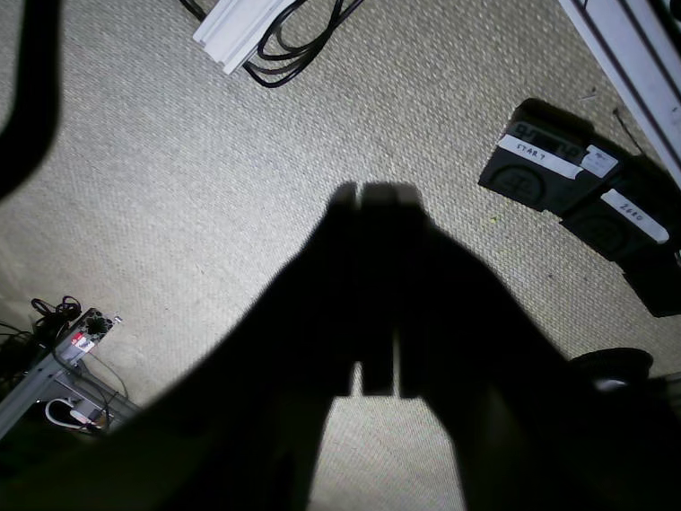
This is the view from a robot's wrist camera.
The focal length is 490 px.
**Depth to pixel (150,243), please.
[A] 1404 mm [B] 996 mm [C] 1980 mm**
B

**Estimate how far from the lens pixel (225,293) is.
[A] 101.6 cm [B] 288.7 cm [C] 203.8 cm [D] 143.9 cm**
A

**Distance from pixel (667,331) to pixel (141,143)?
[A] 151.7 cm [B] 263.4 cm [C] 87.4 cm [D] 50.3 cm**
C

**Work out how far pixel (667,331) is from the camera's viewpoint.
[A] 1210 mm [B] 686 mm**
B

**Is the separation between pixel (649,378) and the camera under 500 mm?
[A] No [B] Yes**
A

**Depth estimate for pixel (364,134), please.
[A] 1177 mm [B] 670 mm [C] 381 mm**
B

